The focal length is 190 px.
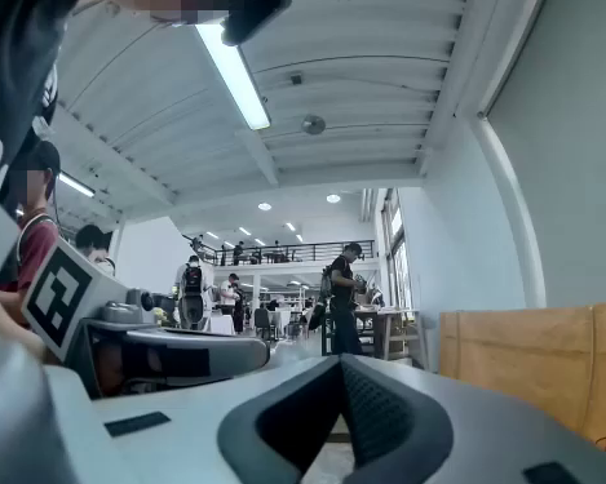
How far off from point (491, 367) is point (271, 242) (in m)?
5.283

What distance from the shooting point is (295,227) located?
5404 mm

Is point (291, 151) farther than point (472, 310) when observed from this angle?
Yes

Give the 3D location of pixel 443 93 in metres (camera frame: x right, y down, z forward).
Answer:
(1.200, -1.404, 1.252)

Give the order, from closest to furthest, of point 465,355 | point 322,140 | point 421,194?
point 465,355 → point 322,140 → point 421,194

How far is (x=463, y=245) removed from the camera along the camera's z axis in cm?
139.7

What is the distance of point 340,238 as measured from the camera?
5223mm

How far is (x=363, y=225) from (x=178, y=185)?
433.1 centimetres

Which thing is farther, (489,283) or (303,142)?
(303,142)

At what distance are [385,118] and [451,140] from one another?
0.705 meters

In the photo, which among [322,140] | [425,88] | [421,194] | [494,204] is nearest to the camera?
[494,204]

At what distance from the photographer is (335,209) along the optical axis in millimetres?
5263

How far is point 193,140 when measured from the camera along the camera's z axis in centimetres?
212.7

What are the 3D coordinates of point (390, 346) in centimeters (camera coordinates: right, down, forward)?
(149.8, 183.8, 286.0)

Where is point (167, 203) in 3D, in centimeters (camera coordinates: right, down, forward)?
(-236.5, -69.3, 312.5)

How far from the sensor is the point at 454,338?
1332 mm

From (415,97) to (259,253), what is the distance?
4985mm

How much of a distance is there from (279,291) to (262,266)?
82.4cm

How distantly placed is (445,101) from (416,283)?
2.574 m

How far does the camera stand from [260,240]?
5.556m

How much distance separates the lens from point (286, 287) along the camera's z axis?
5299mm

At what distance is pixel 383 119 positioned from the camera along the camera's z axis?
174.7 cm

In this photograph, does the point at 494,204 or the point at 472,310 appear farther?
the point at 472,310
